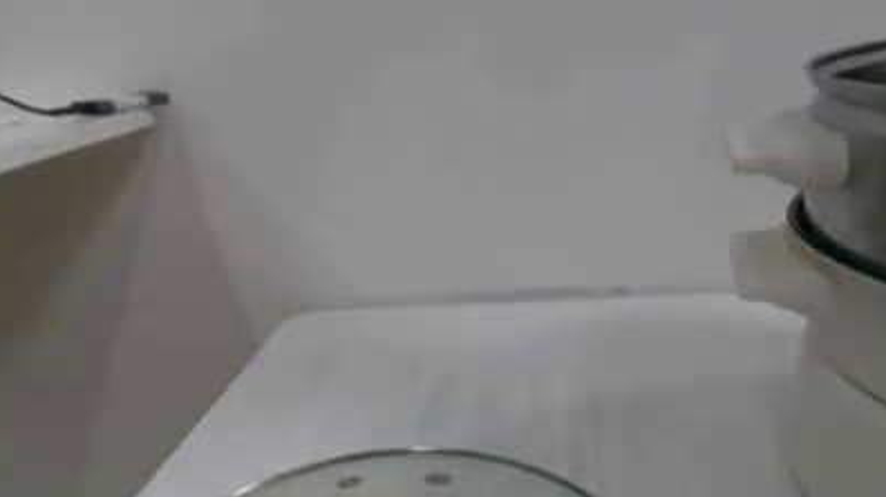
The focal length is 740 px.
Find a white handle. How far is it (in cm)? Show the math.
Location: (793, 151)
Opposite edges: (728, 149), (846, 149)
Apparent size = 846 − 728 = 118 px
True size ≈ 4.7 cm
Distance from the camera = focal length × true size ÷ apparent size = 740 × 4.7 ÷ 118 = 29.5 cm
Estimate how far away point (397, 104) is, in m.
0.655
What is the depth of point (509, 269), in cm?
69.9
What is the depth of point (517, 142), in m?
0.654
